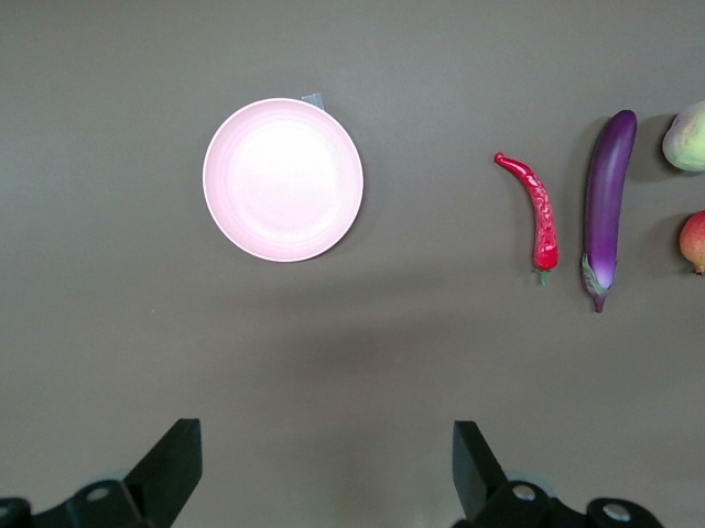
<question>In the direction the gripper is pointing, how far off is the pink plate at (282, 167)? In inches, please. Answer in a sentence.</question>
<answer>Only counting the approach direction, the pink plate is forward of the fingertip plane by 15.1 inches.</answer>
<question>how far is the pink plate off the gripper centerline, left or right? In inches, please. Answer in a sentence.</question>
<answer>Lining my fingers up with the pink plate takes a sideways move of 3.2 inches left.</answer>
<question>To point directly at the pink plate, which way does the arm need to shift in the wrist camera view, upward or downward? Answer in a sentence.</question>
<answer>In image space, the end effector points at the pink plate after moving up.</answer>
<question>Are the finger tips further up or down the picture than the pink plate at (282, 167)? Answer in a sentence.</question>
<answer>The finger tips are further down in the picture.</answer>
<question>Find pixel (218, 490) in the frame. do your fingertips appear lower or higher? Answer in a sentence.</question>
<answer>In the frame, the fingertips appear higher than pixel (218, 490).</answer>
